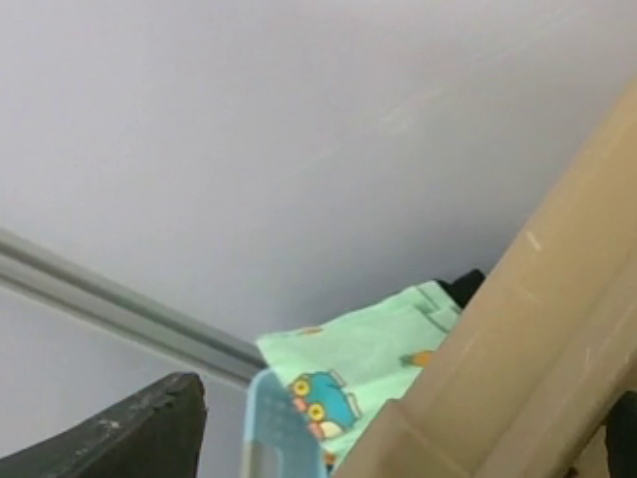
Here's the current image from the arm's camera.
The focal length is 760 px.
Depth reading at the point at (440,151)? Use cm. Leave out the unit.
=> 49.3
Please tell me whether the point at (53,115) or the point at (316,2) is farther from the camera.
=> point at (53,115)
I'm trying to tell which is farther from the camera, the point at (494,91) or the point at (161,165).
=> point at (161,165)
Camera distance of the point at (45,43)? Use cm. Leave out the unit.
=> 45.1
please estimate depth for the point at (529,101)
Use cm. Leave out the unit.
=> 44.9
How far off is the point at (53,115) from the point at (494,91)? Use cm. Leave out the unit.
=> 27.3
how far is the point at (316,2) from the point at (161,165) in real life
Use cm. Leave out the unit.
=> 17.8
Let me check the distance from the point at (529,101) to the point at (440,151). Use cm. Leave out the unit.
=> 6.9
